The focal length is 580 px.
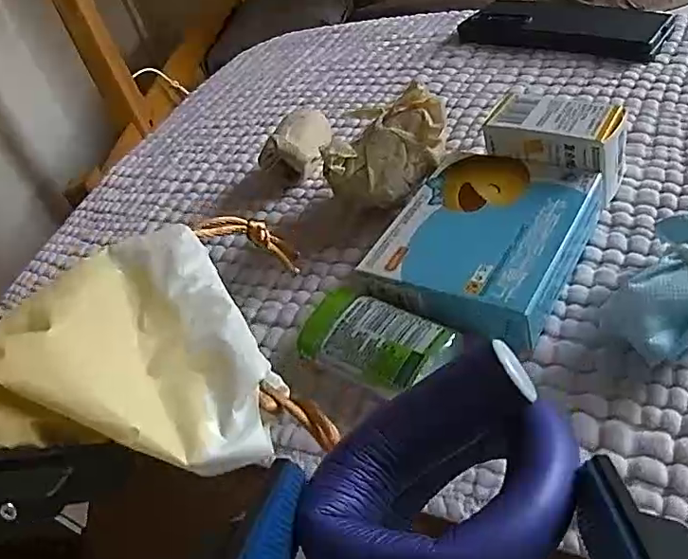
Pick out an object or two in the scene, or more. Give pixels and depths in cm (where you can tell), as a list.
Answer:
- yellow bag [93,358]: 18.2 cm
- curved dark-blue foam tube [445,481]
- blue box [492,254]: 20.4 cm
- green bottle [379,340]: 20.5 cm
- black flat case [569,32]
- small white carton [553,135]: 21.8 cm

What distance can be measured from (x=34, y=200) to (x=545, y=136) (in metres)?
1.673

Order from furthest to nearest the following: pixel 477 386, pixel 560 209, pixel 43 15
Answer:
pixel 43 15 → pixel 560 209 → pixel 477 386

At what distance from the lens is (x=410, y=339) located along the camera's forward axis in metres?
0.200

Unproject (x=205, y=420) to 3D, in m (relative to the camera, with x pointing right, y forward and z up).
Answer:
(-0.046, 0.183, -0.044)

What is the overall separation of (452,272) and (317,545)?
0.122m

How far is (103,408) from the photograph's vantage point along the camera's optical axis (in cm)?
17.2

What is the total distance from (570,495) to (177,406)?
128mm

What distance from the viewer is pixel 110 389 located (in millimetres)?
177

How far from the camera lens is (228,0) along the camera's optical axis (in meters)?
2.082

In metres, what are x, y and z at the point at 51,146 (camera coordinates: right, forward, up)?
(-0.907, 1.625, 0.416)

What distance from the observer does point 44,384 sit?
0.166 m

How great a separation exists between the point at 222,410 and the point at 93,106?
1911mm

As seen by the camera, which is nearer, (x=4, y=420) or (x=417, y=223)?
(x=4, y=420)

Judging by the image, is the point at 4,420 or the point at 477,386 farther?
the point at 4,420

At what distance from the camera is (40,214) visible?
1.575m

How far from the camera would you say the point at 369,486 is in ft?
0.387

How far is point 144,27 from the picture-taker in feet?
7.625
